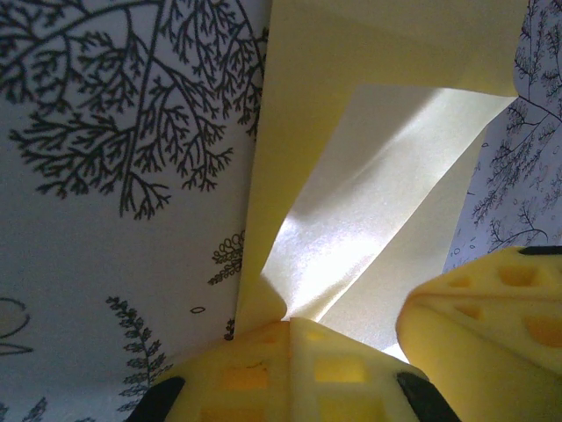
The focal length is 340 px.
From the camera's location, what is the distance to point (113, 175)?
0.054m

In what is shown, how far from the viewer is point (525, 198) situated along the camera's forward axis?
0.173 metres

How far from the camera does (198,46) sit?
55mm

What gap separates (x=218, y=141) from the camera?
2.49 inches

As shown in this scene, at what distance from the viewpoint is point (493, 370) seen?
6.6cm

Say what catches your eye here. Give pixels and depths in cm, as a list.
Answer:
- sheet [378, 176]: 9.5 cm

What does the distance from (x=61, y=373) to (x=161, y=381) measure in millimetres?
17

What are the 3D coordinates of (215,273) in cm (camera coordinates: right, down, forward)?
(-1.5, 1.3, 7.3)

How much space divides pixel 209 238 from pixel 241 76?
0.104ft

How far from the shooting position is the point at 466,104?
0.360 ft

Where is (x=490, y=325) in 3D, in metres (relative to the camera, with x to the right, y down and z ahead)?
(0.043, 0.024, 0.070)

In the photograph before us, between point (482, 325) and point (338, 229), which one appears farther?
point (338, 229)

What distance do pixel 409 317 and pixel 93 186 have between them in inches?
2.95

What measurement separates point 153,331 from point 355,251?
5.9 centimetres

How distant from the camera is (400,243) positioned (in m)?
0.116

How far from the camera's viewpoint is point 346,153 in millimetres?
85

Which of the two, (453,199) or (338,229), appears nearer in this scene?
(338,229)

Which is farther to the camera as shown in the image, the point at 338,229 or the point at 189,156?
the point at 338,229
